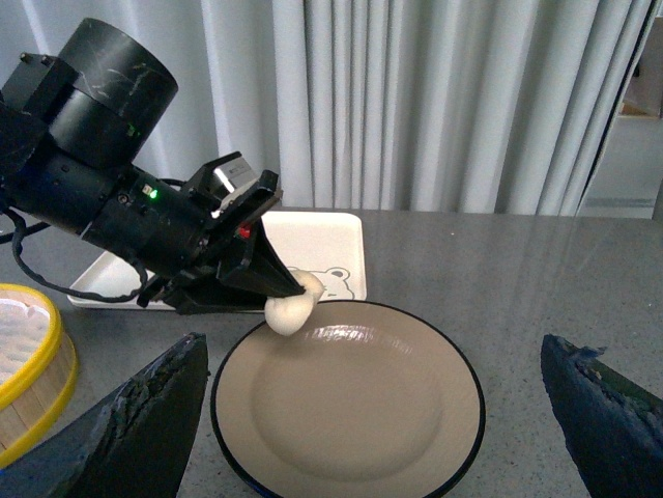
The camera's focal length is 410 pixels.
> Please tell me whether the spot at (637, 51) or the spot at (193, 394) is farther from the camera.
The spot at (637, 51).
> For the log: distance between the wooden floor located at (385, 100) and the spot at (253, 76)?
I don't see a wooden floor.
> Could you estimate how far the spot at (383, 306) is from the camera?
433 millimetres.
